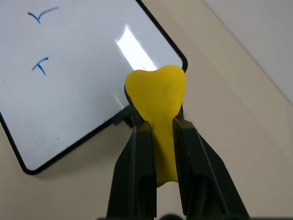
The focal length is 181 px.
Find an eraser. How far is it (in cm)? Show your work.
Pixel: (158, 96)
Opposite edges: (153, 70), (171, 180)
Span in the image = √((171 - 153)² + (180 - 70)²) = 111 px
Physical span ≈ 6.1 cm
Distance = focal length × physical span / span in the image = 181 × 6.1 / 111 = 9.9 cm
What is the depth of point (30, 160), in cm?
19.3
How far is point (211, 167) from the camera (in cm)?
6.4
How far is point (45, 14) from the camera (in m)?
0.211
